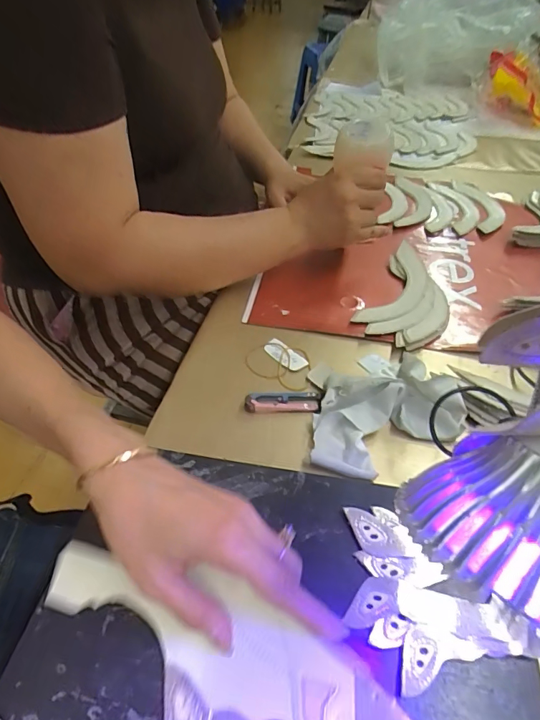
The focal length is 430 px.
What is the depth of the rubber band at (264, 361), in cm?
44.9
